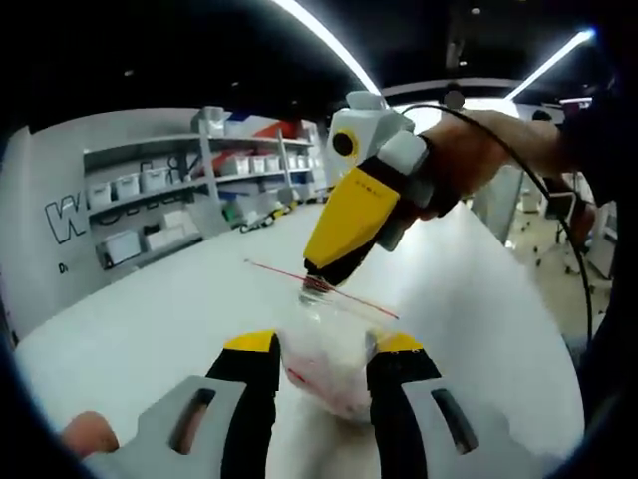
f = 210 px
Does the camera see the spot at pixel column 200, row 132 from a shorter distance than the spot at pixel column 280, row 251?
no
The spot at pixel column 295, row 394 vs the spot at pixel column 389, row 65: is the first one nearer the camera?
yes
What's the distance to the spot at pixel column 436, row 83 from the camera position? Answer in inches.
127.9 inches
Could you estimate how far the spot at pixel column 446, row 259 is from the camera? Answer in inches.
11.4 inches
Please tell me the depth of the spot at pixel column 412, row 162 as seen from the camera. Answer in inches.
3.9 inches
